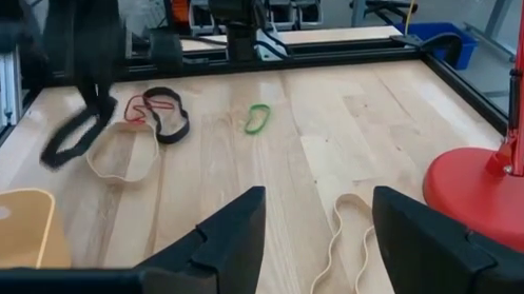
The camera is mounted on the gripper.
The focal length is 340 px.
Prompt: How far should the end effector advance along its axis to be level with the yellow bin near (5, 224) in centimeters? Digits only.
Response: 16.9

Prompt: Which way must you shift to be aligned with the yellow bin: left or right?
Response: left

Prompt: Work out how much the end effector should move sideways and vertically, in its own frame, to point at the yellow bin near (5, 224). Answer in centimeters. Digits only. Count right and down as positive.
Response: -27.0, 12.7

